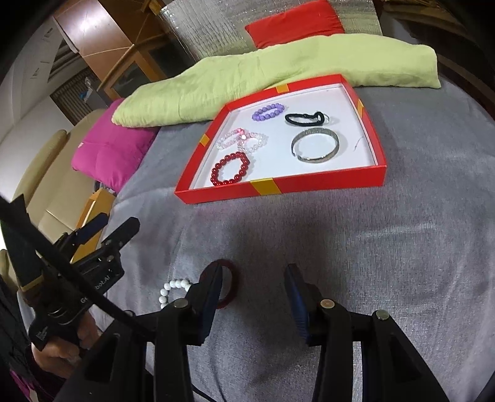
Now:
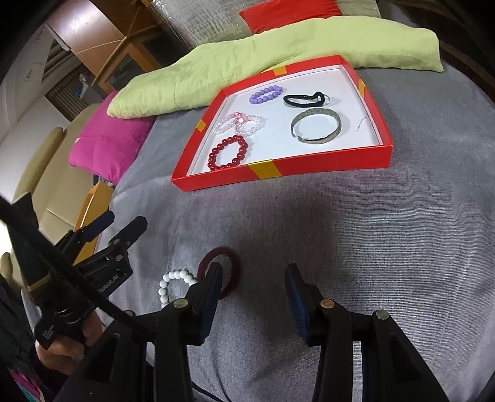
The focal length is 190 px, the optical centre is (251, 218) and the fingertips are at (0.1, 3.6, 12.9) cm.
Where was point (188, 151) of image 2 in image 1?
[191, 165]
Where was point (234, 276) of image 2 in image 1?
[233, 287]
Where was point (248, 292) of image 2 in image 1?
[247, 301]
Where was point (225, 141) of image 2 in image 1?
[228, 157]
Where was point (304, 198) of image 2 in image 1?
[302, 215]
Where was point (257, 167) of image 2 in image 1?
[258, 184]
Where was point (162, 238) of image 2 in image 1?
[164, 248]
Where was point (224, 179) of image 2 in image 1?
[226, 194]
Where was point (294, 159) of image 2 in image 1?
[293, 177]
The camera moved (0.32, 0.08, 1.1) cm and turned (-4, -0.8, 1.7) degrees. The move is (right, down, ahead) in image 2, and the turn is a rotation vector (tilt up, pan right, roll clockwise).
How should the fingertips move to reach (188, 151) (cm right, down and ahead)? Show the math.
In image 1: (191, 165)
Lens distortion: small
Corrected for the turn = (191, 165) rotated by (4, 0.8, -1.7) degrees = (191, 152)
Parallax in x = 191 - 188 = 3 px, too small to triangulate
Depth ≈ 27.4 cm
Right of the camera ≈ -9.9 cm
Down from the camera ≈ -10.5 cm
From the fingertips = (right, down, depth) - fingertips = (-9.9, -10.5, 27.4) - (0.1, 3.6, 12.9) = (-10.0, -14.1, 14.5) cm
Would the fingertips close on that exact spot? no
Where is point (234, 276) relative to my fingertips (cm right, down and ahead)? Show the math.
In image 1: (233, 287)
Lens distortion: small
Corrected for the turn = (233, 287) rotated by (4, 0.8, -1.7) degrees = (238, 273)
Parallax in x = 238 - 234 = 4 px, too small to triangulate
Depth ≈ 16.8 cm
Right of the camera ≈ -1.5 cm
Down from the camera ≈ 5.3 cm
From the fingertips = (right, down, depth) - fingertips = (-1.5, 5.3, 16.8) - (0.1, 3.6, 12.9) = (-1.6, 1.7, 3.9) cm
Would the fingertips close on that exact spot? no
